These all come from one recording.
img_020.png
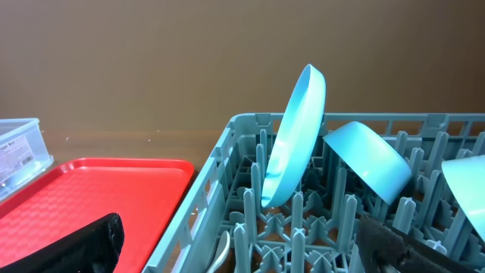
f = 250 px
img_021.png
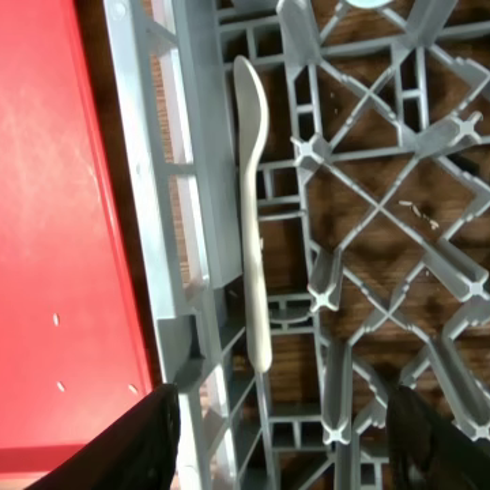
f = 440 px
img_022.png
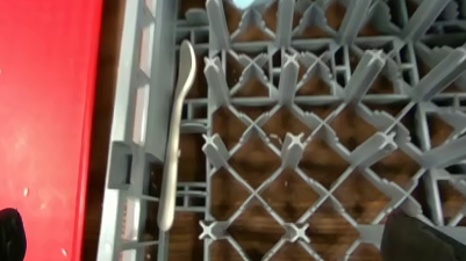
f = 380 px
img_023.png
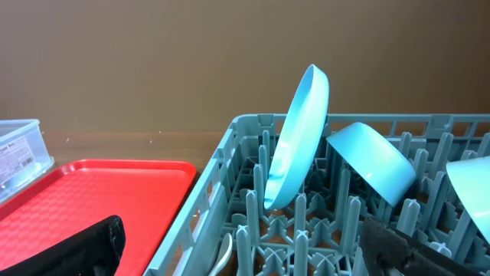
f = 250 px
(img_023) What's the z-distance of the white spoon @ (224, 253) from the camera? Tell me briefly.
Around 28.1 centimetres.

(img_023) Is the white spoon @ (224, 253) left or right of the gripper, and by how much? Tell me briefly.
2.1 centimetres to the left, roughly.

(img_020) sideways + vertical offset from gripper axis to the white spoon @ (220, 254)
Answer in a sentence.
Go 2.2 centimetres to the left and 15.9 centimetres down.

